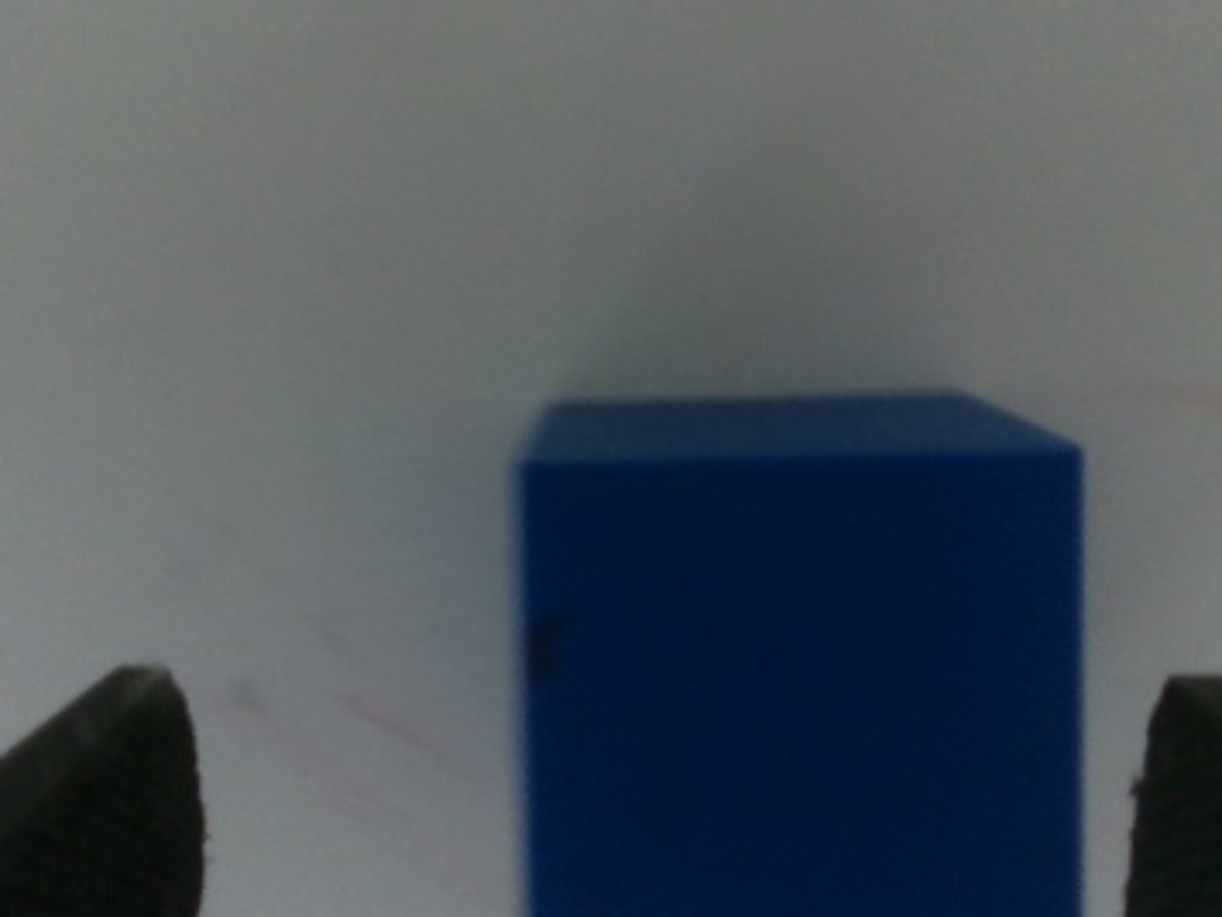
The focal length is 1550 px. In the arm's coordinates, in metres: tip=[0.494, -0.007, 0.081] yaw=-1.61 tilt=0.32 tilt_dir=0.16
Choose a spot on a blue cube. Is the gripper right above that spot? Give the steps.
Blue cube: at (798, 678)
Going straight down, the gripper lands at: (676, 713)
Gap right in the picture ≈ 0.010 m
Gap up in the picture ≈ 0.003 m
Picture right, in the arm's axes = (cos(yaw), sin(yaw)) = (cos(-1.61), sin(-1.61)) = (-0.039, -0.999)
Picture up, in the arm's axes = (-sin(yaw), cos(yaw)) = (0.999, -0.039)
Move = gap right × picture right + gap up × picture up = 0.010 × (-0.039, -0.999) + 0.003 × (0.999, -0.039) = (0.003, -0.010) m
Target = tip + move = (0.494, -0.007) + (0.003, -0.010) = (0.497, -0.017) m
Distance to move = √(0.003² + (-0.010)²) = 0.010 m
Lined up (within 0.02 m)? 0.010 < 0.02, so yes
